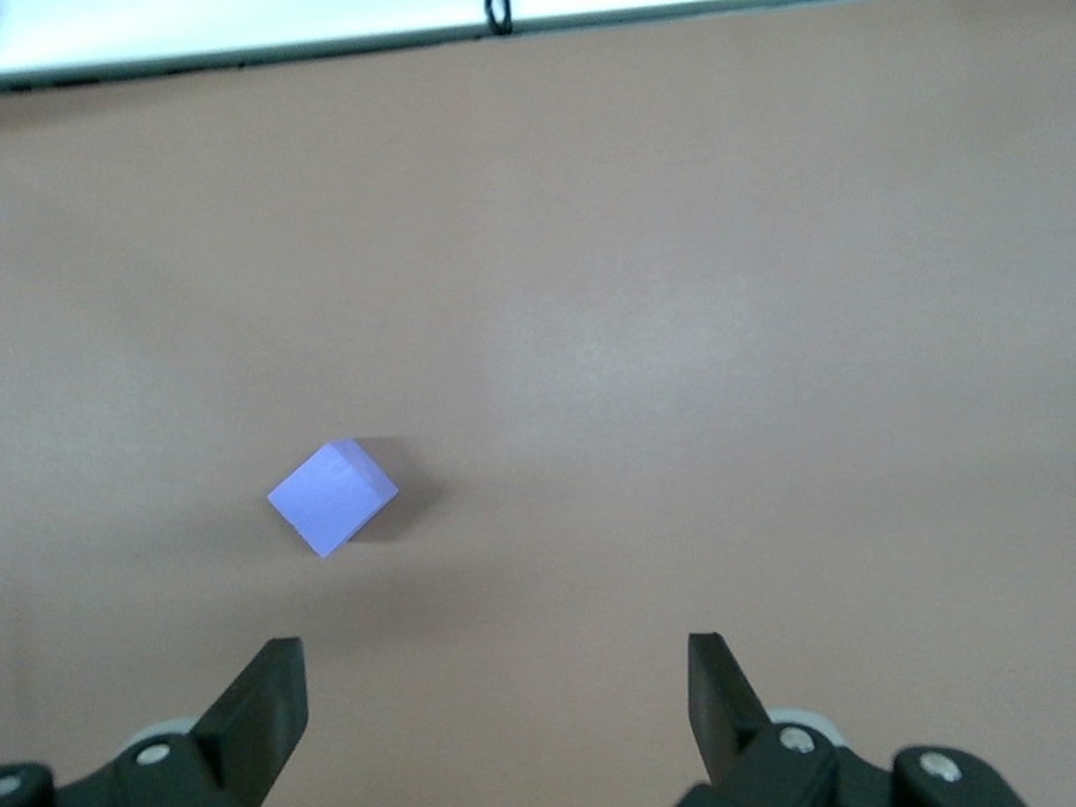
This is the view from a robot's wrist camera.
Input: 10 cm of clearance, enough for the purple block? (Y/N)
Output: Y
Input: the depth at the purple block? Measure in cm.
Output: 45.4
